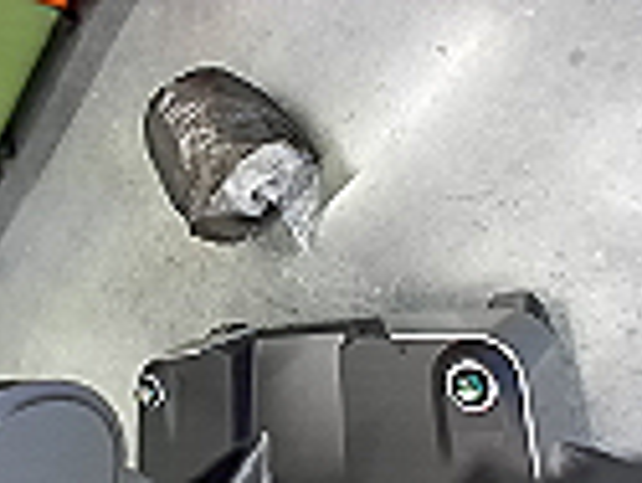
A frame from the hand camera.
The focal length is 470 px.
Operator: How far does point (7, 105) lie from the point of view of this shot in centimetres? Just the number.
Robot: 138.5
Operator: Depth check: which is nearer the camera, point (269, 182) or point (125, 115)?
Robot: point (269, 182)
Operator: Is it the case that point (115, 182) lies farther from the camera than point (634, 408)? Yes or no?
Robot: yes
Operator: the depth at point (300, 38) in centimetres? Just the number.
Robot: 97.2
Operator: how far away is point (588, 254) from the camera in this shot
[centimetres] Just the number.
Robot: 68.2
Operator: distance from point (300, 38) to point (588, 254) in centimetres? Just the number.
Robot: 69.4
